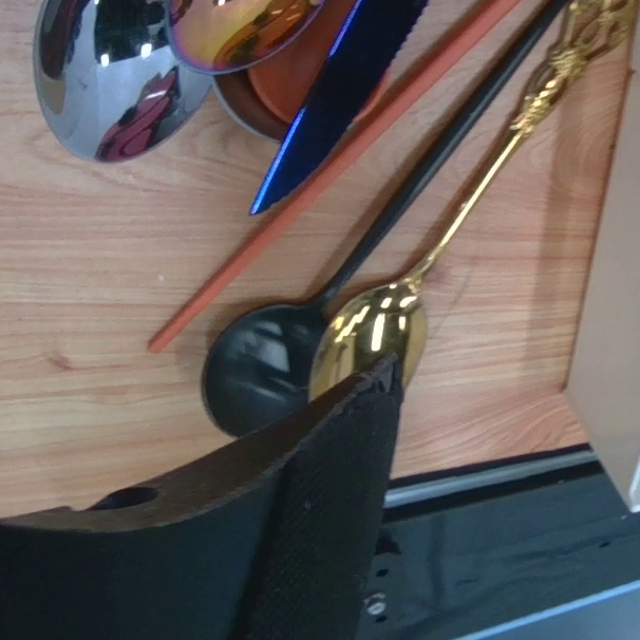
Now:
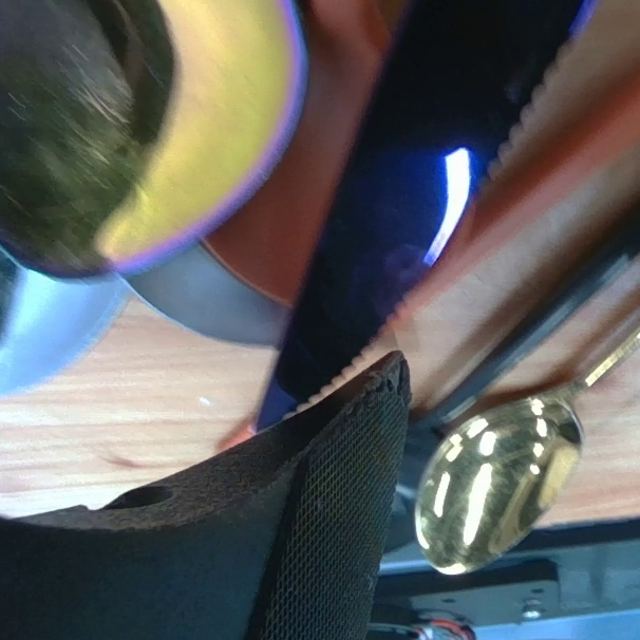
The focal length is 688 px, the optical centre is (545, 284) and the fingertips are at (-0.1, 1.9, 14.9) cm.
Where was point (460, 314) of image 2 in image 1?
[354, 196]
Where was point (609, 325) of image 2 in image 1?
[446, 217]
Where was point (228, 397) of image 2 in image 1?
[180, 275]
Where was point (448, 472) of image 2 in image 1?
[328, 361]
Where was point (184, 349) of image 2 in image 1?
[165, 214]
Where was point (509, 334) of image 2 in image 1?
[380, 215]
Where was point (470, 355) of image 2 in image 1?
[354, 237]
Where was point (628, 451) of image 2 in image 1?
[453, 365]
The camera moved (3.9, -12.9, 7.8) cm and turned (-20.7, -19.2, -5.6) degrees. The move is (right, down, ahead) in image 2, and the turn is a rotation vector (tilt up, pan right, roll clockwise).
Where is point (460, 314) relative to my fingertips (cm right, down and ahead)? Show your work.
In image 1: (354, 196)
Lens distortion: small
With the camera's turn undone = (354, 196) rotated by (20.7, 19.2, 5.6) degrees = (606, -84)
Shift in y = -84 − 314 = -398 px
Pixels from centre = -84 − 284 = -368 px
Depth = (focal length × move down − pixels from centre × move ahead) ÷ shift = (688 × (-12.9) − (-368) × 7.8) ÷ (-398) = (-8875.2 − (-2870.4)) ÷ (-398) = -6004.8 ÷ (-398) = 15.1 cm
Right of the camera = (x − centre x) × depth ÷ focal length = (460 − 545) × 15.1 ÷ 688 = -1.9 cm
Down from the camera = (y − centre y) × depth ÷ focal length = (314 − 284) × 15.1 ÷ 688 = 0.7 cm
Offset = (right, down, depth) − fingertips = (-1.9, 0.7, 15.1) − (-0.1, 1.9, 14.9) = (-1.8, -1.2, 0.2) cm
Between the fingers? maybe
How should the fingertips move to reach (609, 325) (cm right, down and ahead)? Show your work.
In image 1: (446, 217)
Lens distortion: small
With the camera's turn undone = (446, 217) rotated by (20.7, 19.2, 5.6) degrees = (705, -59)
Shift in y = -59 − 325 = -384 px
Pixels from centre = -59 − 284 = -343 px
Depth = (focal length × move down − pixels from centre × move ahead) ÷ shift = (688 × (-12.9) − (-343) × 7.8) ÷ (-384) = (-8875.2 − (-2675.4)) ÷ (-384) = -6199.8 ÷ (-384) = 16.1 cm
Right of the camera = (x − centre x) × depth ÷ focal length = (609 − 545) × 16.1 ÷ 688 = 1.5 cm
Down from the camera = (y − centre y) × depth ÷ focal length = (325 − 284) × 16.1 ÷ 688 = 1.0 cm
Offset = (right, down, depth) − fingertips = (1.5, 1.0, 16.1) − (-0.1, 1.9, 14.9) = (1.6, -0.9, 1.2) cm
Between the fingers? maybe
